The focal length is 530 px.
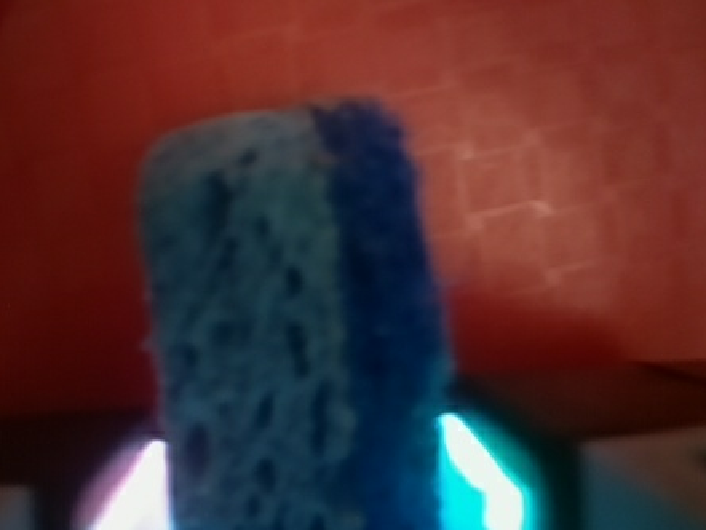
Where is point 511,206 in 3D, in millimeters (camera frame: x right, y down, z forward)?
(18, -7, 62)

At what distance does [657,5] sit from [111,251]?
70mm

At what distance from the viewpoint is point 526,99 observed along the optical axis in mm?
61

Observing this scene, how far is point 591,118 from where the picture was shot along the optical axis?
62mm

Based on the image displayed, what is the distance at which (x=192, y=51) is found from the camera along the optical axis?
0.183ft

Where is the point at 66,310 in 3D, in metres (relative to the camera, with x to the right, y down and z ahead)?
(-0.033, 0.005, 0.058)

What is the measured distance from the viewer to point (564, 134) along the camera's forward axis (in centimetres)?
6.2

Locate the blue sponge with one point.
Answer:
(291, 369)

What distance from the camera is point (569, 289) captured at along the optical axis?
0.212ft

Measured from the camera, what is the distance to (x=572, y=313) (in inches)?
2.56

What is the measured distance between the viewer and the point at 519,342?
6.5 cm

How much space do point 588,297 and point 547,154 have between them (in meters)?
0.018

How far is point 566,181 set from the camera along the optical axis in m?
0.063
